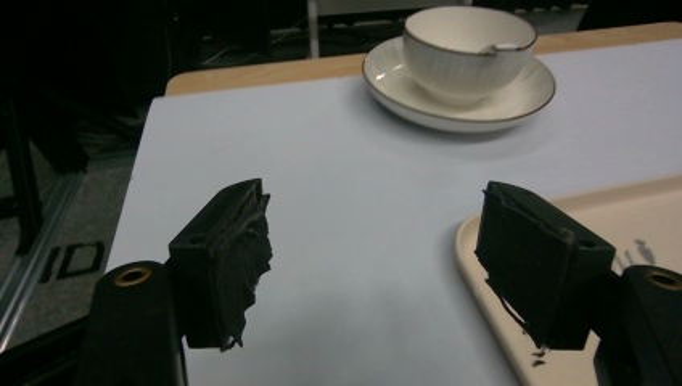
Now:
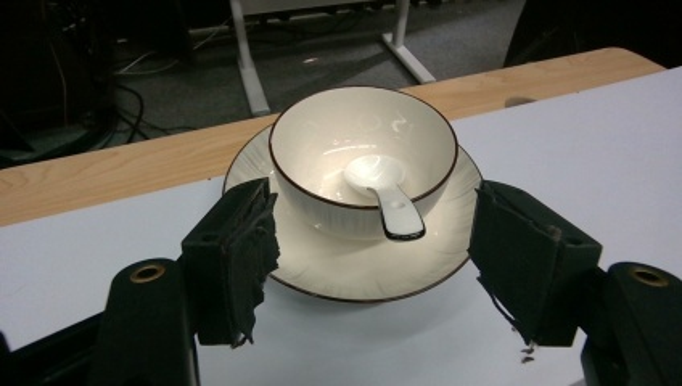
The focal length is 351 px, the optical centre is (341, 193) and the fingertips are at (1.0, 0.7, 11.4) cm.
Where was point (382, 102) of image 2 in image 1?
[478, 17]
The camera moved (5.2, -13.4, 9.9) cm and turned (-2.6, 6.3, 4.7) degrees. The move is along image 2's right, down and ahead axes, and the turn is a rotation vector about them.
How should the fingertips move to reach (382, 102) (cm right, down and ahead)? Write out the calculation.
In image 1: (478, 17)
Lens distortion: small
Without the rotation = (478, 17) rotated by (2.6, -6.3, -4.7) degrees = (423, -6)
Disparity in y = -6 - 102 = -108 px
Pixels from centre = -6 - 193 = -199 px
Depth = (focal length · move down - pixels from centre · move ahead) / disparity = (351 · (-13.4) - (-199) · 9.9) / (-108) = (-4703.4 - (-1970.1)) / (-108) = -2733.3 / (-108) = 25.3 cm
Right of the camera = (x - centre x) · depth / focal length = (382 - 341) · 25.3 / 351 = 3.0 cm
Down from the camera = (y - centre y) · depth / focal length = (102 - 193) · 25.3 / 351 = -6.6 cm
From the fingertips = (right, down, depth) - fingertips = (3.0, -6.6, 25.3) - (1.0, 0.7, 11.4) = (2.0, -7.3, 13.9) cm
Between the fingers? no
